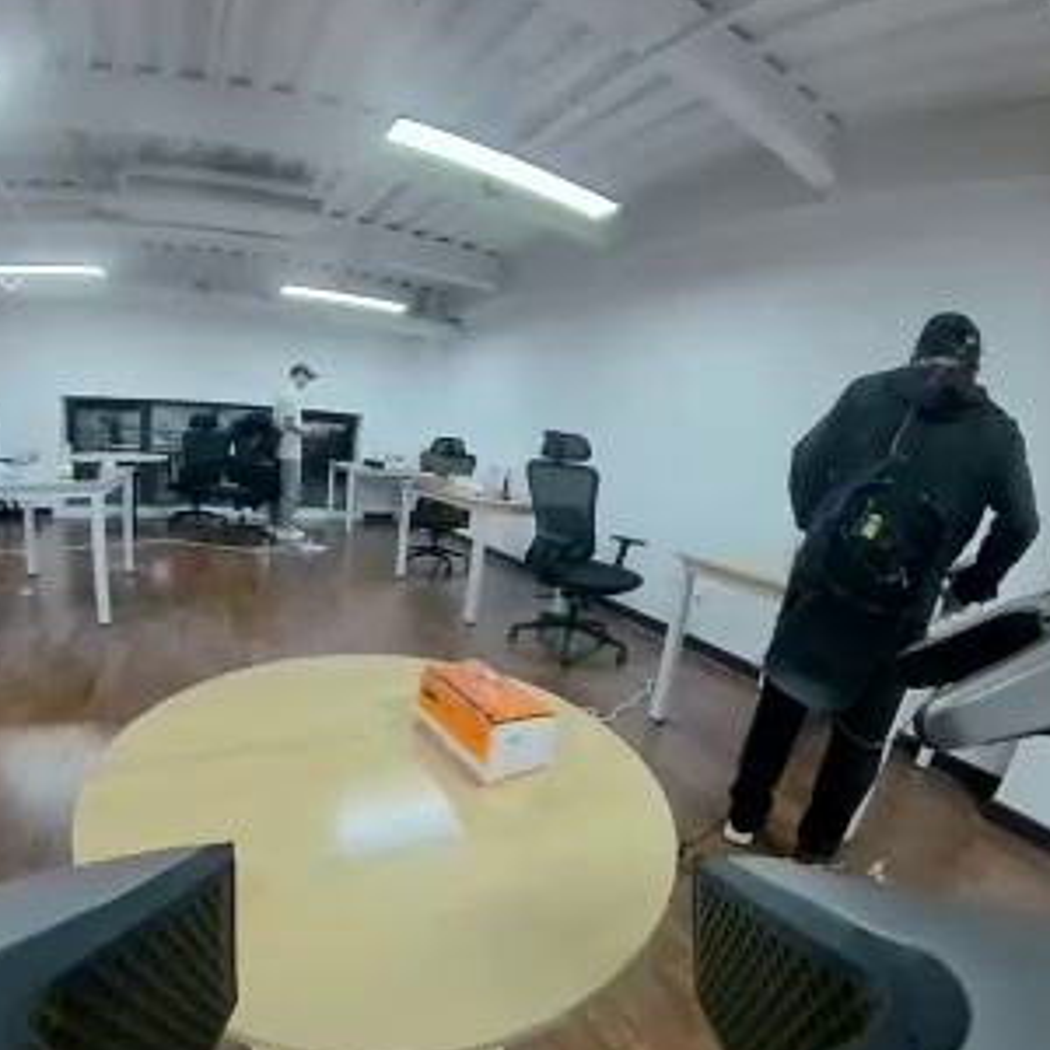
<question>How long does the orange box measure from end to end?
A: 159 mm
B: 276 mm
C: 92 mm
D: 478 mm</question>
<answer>A: 159 mm</answer>
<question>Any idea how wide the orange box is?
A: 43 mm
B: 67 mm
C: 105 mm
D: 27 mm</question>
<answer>C: 105 mm</answer>
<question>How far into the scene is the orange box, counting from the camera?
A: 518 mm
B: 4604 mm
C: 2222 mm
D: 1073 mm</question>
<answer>A: 518 mm</answer>
